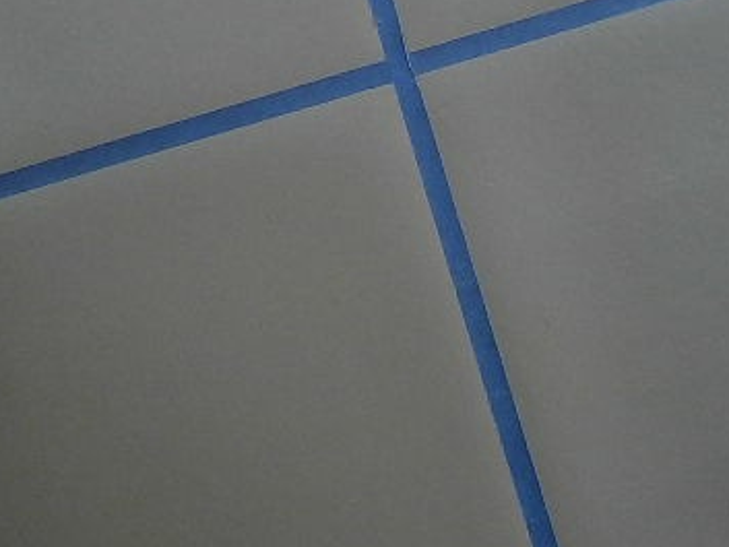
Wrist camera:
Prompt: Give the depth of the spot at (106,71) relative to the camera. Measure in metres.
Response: 0.410

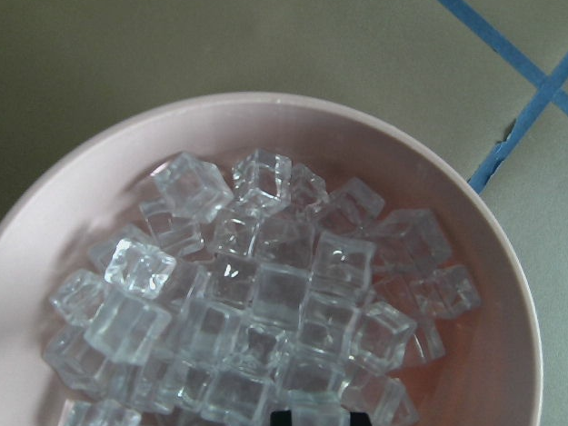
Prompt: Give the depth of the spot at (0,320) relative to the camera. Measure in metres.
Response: 0.151

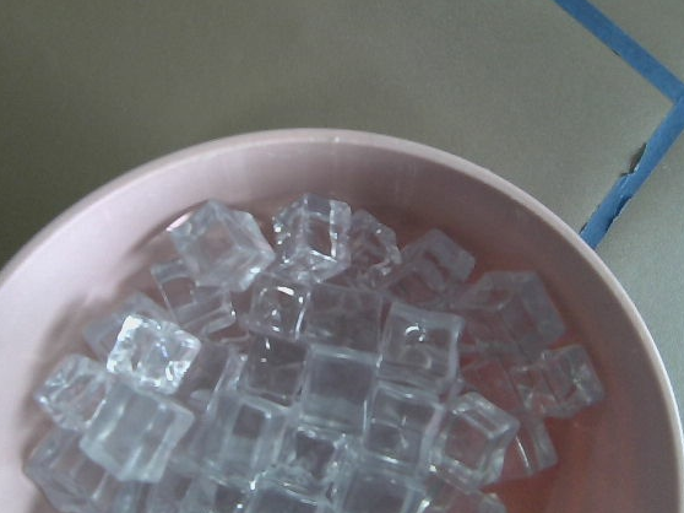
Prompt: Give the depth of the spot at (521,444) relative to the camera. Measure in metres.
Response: 0.197

